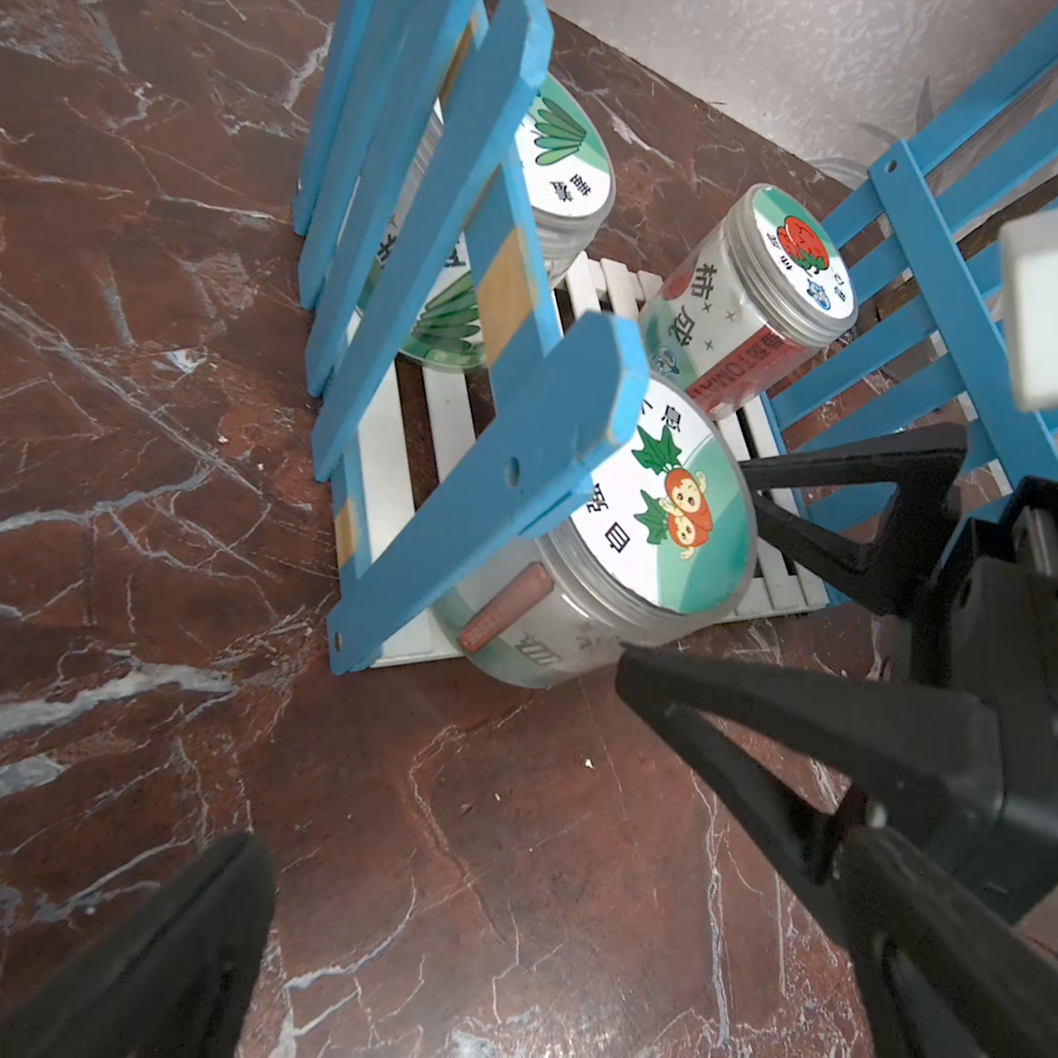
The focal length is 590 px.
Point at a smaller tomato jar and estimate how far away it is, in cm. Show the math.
Location: (754, 302)
Opposite edges: (691, 254), (806, 359)
Size in pixels = √((806 - 691)² + (359 - 254)²) = 156 px
Actual size ≈ 7.9 cm
Depth = focal length × actual size / size in pixels = 590 × 7.9 / 156 = 29.9 cm
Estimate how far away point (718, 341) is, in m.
0.310
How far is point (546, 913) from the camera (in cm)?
22.0
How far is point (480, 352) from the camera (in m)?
0.259
